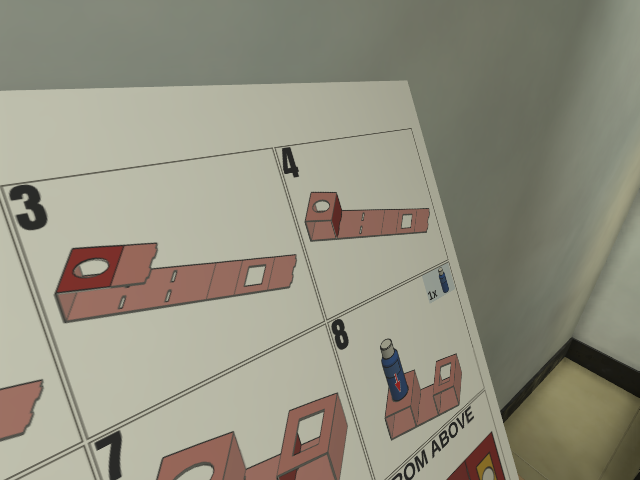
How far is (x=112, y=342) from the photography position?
0.404 ft

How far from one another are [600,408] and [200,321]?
63.59 inches

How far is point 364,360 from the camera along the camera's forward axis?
7.12 inches

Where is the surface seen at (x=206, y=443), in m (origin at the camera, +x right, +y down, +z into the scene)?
(-0.044, 0.078, 0.136)

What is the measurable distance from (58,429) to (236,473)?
6.6cm

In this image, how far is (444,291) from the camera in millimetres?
221

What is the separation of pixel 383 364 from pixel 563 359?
164.2cm

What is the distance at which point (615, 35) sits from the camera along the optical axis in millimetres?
565

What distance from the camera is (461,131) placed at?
0.403 m

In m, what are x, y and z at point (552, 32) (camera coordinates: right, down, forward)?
(0.292, -0.260, 0.443)

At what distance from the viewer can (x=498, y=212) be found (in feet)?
1.793

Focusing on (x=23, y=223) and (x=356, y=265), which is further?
(x=356, y=265)

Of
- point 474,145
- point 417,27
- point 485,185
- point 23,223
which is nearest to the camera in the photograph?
point 23,223

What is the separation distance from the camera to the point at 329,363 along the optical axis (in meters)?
0.169

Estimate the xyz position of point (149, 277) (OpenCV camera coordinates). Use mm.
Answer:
(-64, 14, 132)

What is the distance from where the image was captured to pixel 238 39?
21.8 centimetres

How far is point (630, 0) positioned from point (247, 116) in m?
0.719

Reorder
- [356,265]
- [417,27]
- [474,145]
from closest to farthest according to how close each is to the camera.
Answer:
[356,265] < [417,27] < [474,145]

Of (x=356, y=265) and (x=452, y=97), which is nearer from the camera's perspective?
(x=356, y=265)

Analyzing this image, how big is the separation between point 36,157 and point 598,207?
3.723 ft

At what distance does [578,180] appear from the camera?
727mm

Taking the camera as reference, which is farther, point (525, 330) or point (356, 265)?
point (525, 330)
